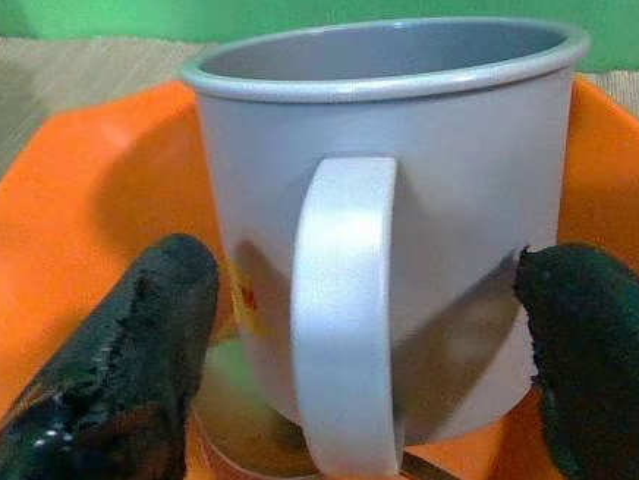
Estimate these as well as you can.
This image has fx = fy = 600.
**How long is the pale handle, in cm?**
Around 4.7 cm

